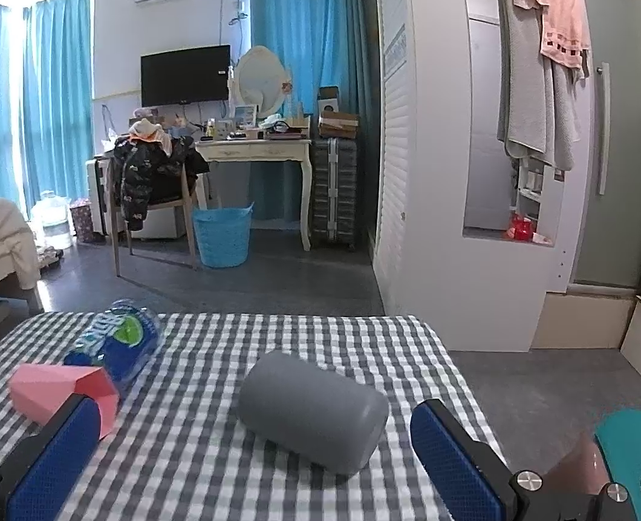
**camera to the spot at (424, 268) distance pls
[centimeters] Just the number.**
124.7

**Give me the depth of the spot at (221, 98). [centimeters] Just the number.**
253.3

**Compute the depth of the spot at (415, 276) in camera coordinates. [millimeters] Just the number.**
1259

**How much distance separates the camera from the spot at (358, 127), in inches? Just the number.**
89.1

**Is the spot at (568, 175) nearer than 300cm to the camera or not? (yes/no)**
Yes

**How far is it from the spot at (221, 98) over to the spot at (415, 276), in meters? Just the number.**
2.069

